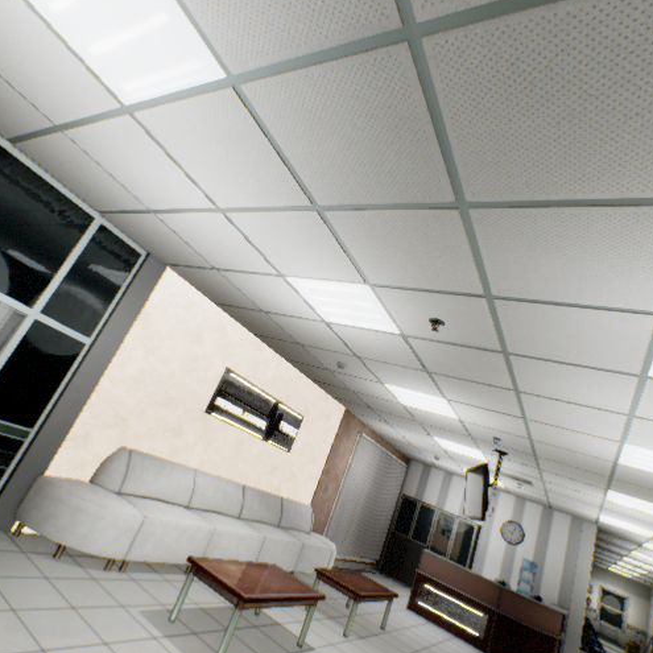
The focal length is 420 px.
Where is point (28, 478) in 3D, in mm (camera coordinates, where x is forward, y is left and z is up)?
(4393, 3128, -1579)

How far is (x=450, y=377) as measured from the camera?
5.14 meters

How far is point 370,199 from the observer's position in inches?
104

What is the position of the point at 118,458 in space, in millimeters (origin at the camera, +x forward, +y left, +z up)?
(5067, 2511, -1573)

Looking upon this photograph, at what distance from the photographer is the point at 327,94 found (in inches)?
79.1

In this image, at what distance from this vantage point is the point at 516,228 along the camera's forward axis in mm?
2392

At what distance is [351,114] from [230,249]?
2361mm

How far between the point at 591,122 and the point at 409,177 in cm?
88

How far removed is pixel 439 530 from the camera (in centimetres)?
1208

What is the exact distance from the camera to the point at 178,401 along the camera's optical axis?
5891 mm

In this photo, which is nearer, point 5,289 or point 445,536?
point 5,289

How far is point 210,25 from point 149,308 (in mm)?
3968

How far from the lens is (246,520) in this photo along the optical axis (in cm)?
700

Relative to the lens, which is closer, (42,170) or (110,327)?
(42,170)

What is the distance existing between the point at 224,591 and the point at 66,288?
11.3 ft

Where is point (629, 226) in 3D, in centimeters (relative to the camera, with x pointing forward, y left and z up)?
(209, -148, 49)

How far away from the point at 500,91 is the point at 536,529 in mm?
12711

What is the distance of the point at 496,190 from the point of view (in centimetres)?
219

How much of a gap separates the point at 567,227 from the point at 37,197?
15.3 ft

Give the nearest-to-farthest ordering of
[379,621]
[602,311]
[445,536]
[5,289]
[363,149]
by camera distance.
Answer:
1. [363,149]
2. [602,311]
3. [5,289]
4. [379,621]
5. [445,536]

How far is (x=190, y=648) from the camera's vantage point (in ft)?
12.1

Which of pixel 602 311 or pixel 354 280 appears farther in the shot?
pixel 354 280

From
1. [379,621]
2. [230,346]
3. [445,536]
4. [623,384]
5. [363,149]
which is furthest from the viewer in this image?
[445,536]
